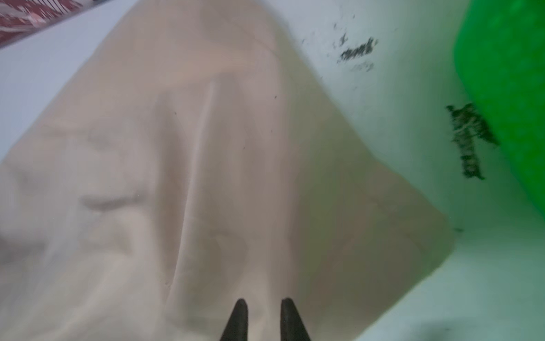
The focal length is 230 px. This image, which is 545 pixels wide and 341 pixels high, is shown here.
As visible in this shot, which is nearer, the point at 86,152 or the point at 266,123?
the point at 266,123

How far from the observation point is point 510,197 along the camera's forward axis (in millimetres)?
142

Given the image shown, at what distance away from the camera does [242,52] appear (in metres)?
0.199

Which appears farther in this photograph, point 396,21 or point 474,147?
point 396,21

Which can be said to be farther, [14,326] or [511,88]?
[14,326]

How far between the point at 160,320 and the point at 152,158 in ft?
0.380

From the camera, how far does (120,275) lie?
0.174m

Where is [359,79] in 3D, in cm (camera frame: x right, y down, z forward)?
(6.3, -6.2, 17.5)

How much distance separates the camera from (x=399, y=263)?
0.145m

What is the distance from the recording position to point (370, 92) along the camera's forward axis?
171mm

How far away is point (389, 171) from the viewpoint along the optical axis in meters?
0.158

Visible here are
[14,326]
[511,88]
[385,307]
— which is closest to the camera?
[511,88]

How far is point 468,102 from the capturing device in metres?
0.157

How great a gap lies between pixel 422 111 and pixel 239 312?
0.161 m

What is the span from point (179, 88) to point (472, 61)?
206mm

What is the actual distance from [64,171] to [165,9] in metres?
0.173

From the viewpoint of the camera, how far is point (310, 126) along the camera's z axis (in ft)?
0.571

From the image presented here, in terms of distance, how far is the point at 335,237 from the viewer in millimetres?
155

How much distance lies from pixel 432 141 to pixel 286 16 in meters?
0.144

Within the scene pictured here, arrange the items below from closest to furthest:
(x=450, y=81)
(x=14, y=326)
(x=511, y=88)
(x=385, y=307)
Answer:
(x=511, y=88)
(x=385, y=307)
(x=450, y=81)
(x=14, y=326)

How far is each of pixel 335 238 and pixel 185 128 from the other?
0.141 m

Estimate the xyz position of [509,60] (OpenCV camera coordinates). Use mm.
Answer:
(111, -48, 115)

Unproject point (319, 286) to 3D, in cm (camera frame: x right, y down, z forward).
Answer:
(3.0, 7.0, 15.0)
